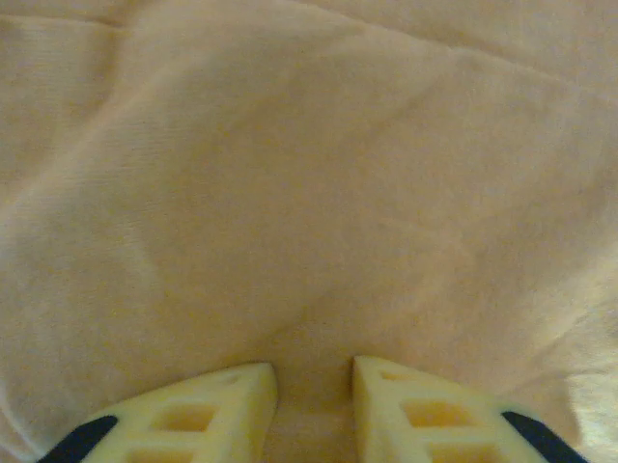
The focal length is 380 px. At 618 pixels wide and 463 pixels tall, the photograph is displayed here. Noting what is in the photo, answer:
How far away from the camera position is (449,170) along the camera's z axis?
0.276 ft

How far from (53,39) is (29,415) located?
0.075 meters

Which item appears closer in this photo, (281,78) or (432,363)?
(281,78)

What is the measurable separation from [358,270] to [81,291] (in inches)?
2.27

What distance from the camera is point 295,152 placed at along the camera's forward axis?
77mm

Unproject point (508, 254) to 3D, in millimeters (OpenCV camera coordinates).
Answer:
(49, 5, 90)

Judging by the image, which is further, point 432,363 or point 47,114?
point 432,363

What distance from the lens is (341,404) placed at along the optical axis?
9.2cm

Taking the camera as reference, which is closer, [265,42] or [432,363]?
[265,42]

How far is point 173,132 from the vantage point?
0.236ft

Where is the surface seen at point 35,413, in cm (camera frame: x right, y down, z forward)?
(-5.6, 3.8, 7.9)

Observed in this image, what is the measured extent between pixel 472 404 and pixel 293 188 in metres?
0.052

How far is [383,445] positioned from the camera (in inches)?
2.39

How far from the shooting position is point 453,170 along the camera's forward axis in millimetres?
84

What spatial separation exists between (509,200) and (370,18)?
51 mm

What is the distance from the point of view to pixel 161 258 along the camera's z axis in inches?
3.01

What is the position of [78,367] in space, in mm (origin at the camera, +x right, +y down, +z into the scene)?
(-46, 28, 77)

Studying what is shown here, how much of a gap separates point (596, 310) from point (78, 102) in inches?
5.05

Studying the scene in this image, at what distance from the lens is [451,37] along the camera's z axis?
0.076 metres

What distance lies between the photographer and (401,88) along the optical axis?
3.05 inches

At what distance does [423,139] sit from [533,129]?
0.026 metres
